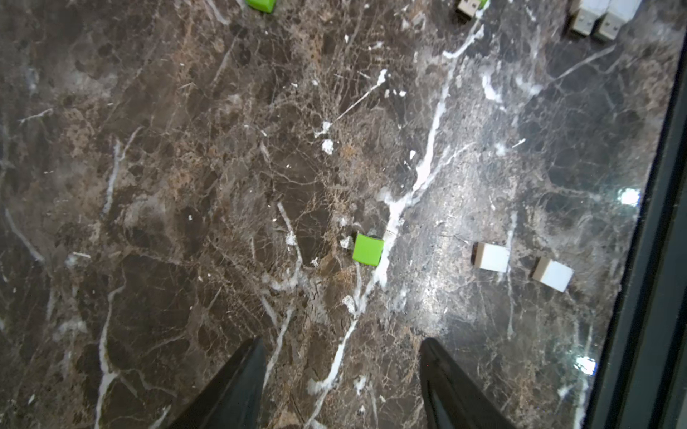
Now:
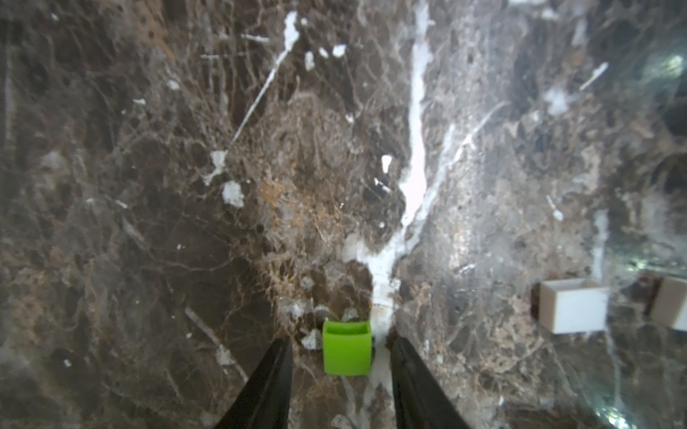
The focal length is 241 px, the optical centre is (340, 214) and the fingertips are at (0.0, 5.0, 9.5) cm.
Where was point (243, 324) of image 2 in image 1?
[309, 221]
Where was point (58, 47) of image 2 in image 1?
[262, 46]
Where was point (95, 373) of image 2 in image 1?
[205, 229]
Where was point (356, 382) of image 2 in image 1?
[364, 276]
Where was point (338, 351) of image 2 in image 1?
[364, 247]
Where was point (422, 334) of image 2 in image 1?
[409, 255]
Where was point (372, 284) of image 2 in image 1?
[389, 218]
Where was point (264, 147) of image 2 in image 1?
[352, 127]
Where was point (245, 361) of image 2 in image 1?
[302, 245]
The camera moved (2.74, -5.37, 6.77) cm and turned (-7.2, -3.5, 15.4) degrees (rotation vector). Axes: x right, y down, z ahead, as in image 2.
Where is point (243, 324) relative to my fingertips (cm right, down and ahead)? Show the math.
Same point in image 1: (309, 221)
Lens distortion: small
Without the rotation = (309, 221) rotated by (7.2, 3.5, -15.4) degrees = (323, 197)
Shift in y = 197 - 324 = -127 px
Pixels from centre = 197 - 214 = -17 px
Depth = (focal length * move down - pixels from centre * move ahead) / shift = (241 * (-5.37) - (-17) * 6.77) / (-127) = (-1294.17 - (-115.09)) / (-127) = -1179.08 / (-127) = 9.3 cm
Right of the camera ≈ -3.7 cm
Down from the camera ≈ 4.0 cm
From the fingertips = (right, down, depth) - fingertips = (-3.7, 4.0, 9.3) - (0.0, 5.0, 9.5) = (-3.7, -1.0, -0.2) cm
Between the fingers? maybe
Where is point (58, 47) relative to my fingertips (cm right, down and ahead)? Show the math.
Same point in image 1: (262, 46)
Lens distortion: small
Without the rotation = (262, 46) rotated by (7.2, 3.5, -15.4) degrees = (223, 30)
Shift in x = 223 - 58 = 165 px
Pixels from centre = 223 - 340 = -117 px
Depth = (focal length * move right - pixels from centre * move ahead) / shift = (241 * 2.74 - (-117) * 6.77) / 165 = (660.34 - (-792.09)) / 165 = 1452.43 / 165 = 8.8 cm
Right of the camera ≈ -10.3 cm
Down from the camera ≈ -5.7 cm
From the fingertips = (right, down, depth) - fingertips = (-10.3, -5.7, 8.8) - (0.0, 5.0, 9.5) = (-10.3, -10.7, -0.7) cm
Between the fingers? no
